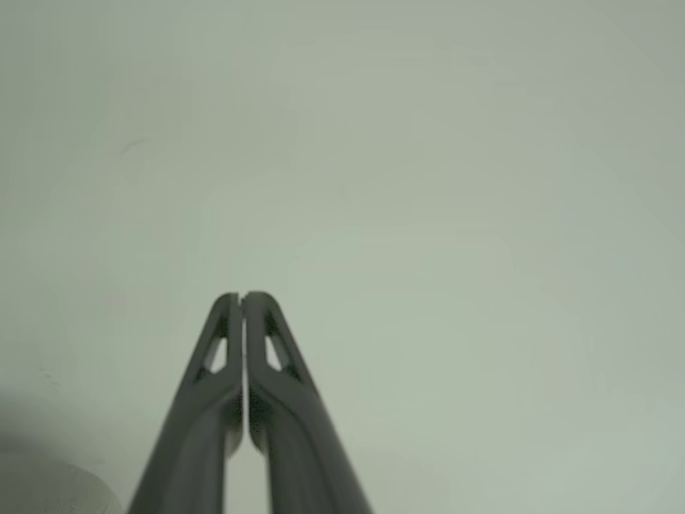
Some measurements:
Q1. Is pixel 313,59 nearer the camera than pixel 402,205, or is it the reverse?
A1. Pixel 313,59

Q2. Work out how far pixel 80,245 is from the camera's viewpoint. (in cm) No need to be exact.
A2. About 56 centimeters

Q3. What's the z-distance of pixel 79,235 from the camera? (in cm) No need to be exact.
A3. About 55 centimeters

Q4. How far is pixel 517,152 from where the picture was taken? (in cm) No need to be exact.
A4. About 60 centimeters

